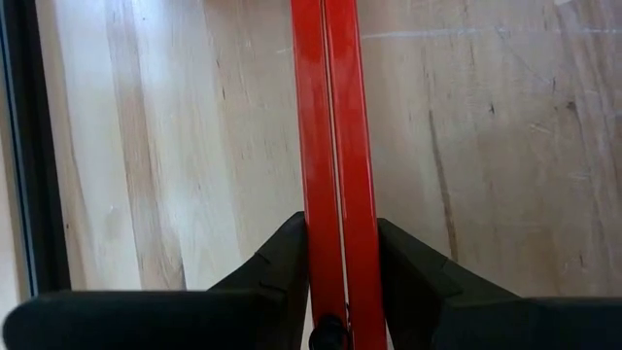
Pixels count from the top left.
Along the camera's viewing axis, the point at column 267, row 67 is 14 centimetres out.
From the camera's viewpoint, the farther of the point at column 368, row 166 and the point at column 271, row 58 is the point at column 271, row 58.
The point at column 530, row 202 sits 9 centimetres from the camera.
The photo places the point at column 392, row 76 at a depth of 11 centimetres.
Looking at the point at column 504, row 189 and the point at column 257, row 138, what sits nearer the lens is the point at column 504, row 189.
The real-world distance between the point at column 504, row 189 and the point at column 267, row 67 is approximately 11 centimetres.
